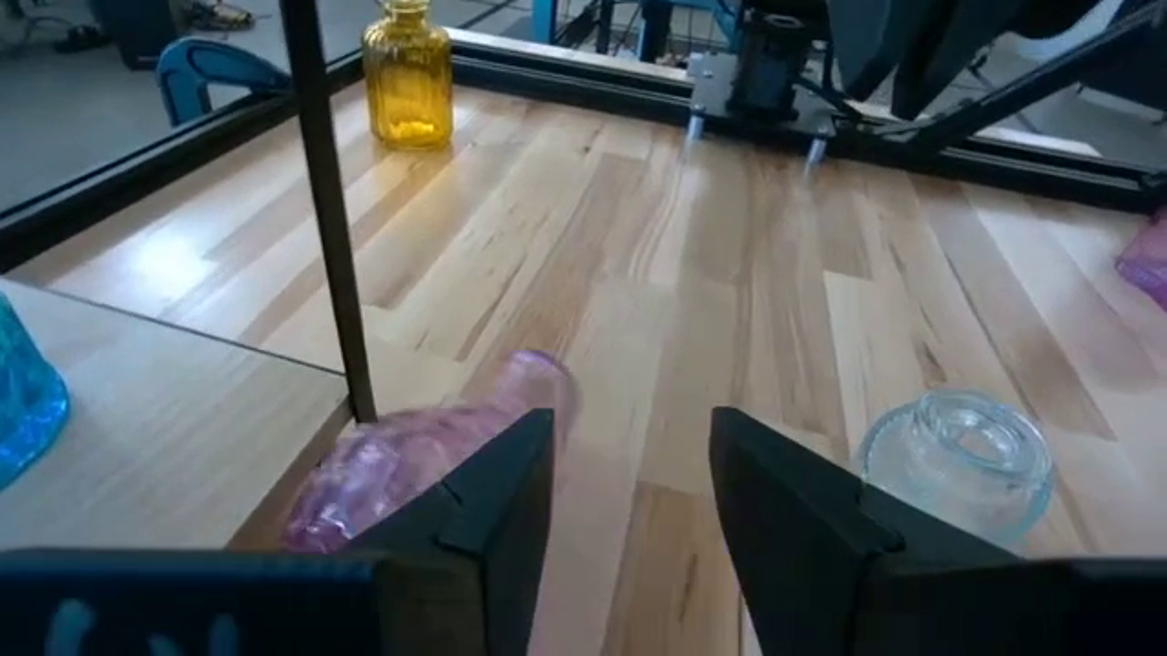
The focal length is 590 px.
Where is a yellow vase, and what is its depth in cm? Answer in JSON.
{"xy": [403, 44], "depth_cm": 40.8}
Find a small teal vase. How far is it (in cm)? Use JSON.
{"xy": [33, 394], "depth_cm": 16.3}
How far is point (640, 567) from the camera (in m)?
0.206
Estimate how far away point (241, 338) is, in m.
0.271
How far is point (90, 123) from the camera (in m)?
2.316
